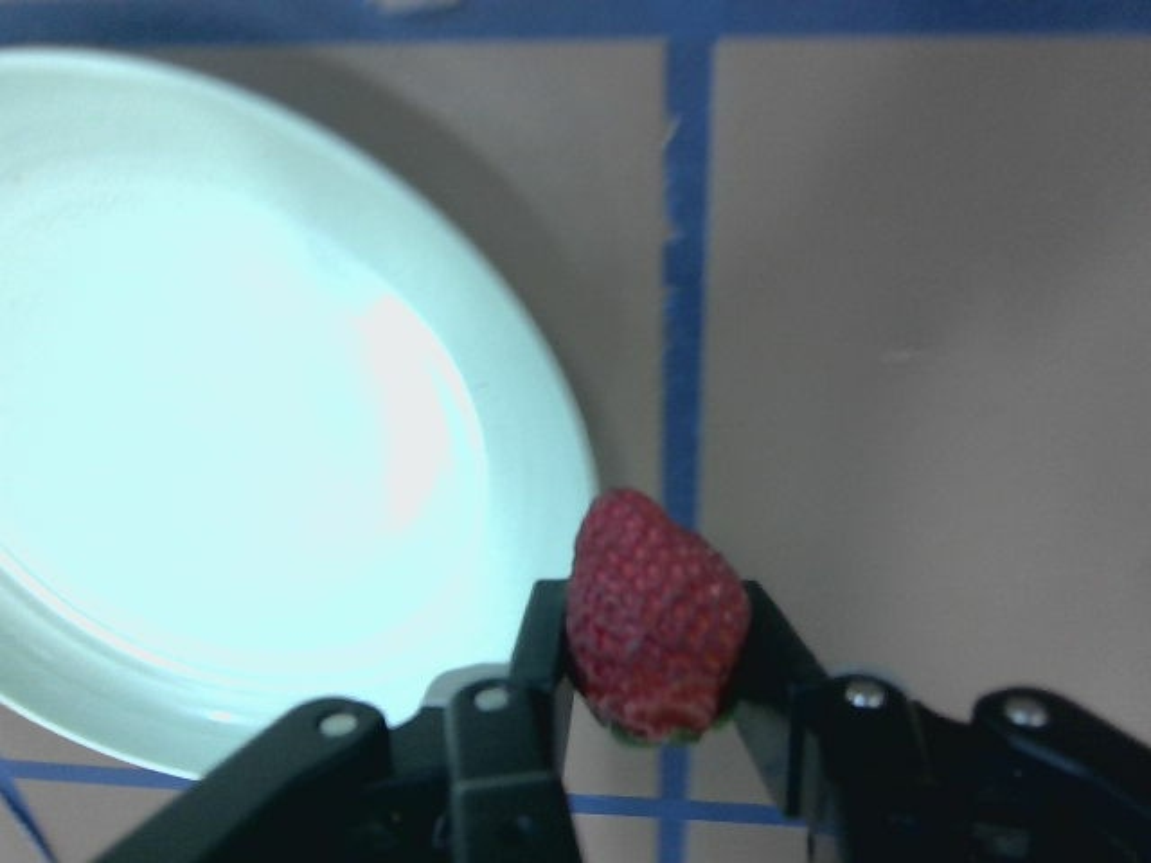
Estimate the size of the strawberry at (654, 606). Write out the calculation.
Actual span ≈ 3.2 cm
Endpoints: (614, 729), (680, 527)
Span in the image = √((680 - 614)² + (729 - 527)²) = 213 px
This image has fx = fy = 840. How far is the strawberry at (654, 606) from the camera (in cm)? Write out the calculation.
Distance from the camera = focal length · actual span / span in the image = 840 · 3.2 / 213 = 12.6 cm
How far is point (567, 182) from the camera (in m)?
0.179
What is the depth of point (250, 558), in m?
0.227
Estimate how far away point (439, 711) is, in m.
0.119
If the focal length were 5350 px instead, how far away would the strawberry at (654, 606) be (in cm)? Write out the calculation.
Distance from the camera = focal length · actual span / span in the image = 5350 · 3.2 / 213 = 80.4 cm
